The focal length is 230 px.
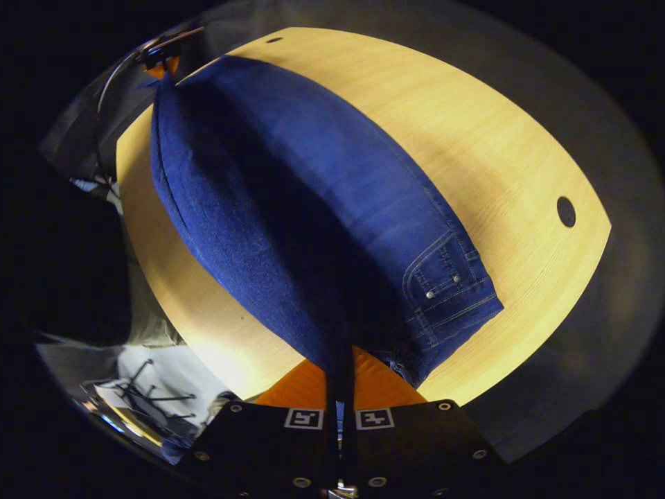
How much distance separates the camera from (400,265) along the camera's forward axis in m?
0.220

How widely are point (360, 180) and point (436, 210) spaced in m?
0.089

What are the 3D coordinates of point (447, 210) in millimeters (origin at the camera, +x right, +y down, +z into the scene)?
(125, -49, 216)

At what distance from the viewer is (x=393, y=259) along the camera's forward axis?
221 millimetres

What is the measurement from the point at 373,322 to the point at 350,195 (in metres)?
0.155

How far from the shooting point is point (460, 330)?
19.9cm

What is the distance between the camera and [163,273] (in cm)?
26.7

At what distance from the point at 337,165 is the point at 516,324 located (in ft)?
1.088

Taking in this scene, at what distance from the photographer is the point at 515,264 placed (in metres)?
0.216

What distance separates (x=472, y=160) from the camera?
9.12 inches

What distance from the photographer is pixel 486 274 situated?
0.204 m

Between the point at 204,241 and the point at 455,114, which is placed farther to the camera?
the point at 455,114

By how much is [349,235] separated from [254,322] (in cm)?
16.7

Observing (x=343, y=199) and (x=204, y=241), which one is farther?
(x=343, y=199)

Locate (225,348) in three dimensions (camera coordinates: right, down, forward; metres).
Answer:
(-0.150, 0.155, 0.256)

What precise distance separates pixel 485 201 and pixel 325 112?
0.778ft

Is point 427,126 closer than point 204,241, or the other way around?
point 204,241

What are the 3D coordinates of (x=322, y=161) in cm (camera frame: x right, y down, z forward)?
(-1.2, -11.3, 23.4)

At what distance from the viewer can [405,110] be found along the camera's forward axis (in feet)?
0.813

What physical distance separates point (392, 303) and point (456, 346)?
9.9 cm

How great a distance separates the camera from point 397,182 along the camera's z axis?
0.224m
